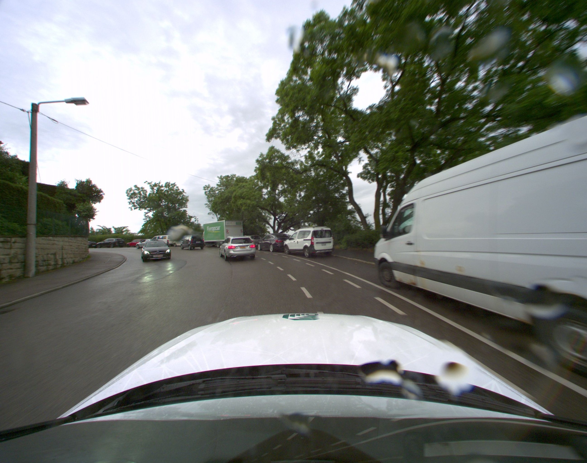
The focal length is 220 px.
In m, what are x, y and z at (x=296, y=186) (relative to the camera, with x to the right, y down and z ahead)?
(-0.18, -4.63, 23.69)

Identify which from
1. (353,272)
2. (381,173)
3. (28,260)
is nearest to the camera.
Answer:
(353,272)

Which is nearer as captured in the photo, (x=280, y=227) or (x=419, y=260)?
(x=419, y=260)

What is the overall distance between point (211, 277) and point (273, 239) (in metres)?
9.95

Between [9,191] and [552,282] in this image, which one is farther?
[9,191]

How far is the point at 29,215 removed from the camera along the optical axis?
9.84 metres

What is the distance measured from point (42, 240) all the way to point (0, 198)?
2505 millimetres

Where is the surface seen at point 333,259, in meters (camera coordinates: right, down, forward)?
(1.95, 1.56, 11.83)

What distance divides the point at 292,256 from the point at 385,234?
9056mm

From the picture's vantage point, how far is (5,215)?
9545mm

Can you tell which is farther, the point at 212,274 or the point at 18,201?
the point at 18,201

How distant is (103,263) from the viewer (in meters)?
15.6

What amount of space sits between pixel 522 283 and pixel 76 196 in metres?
23.4

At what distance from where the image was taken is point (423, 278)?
4398 mm

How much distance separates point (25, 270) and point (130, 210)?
134 feet

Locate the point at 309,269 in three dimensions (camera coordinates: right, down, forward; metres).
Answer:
(0.47, 1.60, 8.96)

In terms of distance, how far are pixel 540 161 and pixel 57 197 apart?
24203 millimetres

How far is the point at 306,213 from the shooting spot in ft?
72.9

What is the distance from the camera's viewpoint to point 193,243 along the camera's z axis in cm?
2550

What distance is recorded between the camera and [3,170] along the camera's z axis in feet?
38.0

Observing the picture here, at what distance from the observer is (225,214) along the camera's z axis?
32203 mm

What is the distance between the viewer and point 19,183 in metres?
12.5

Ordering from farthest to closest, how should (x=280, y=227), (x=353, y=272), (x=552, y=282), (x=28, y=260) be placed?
(x=280, y=227)
(x=28, y=260)
(x=353, y=272)
(x=552, y=282)
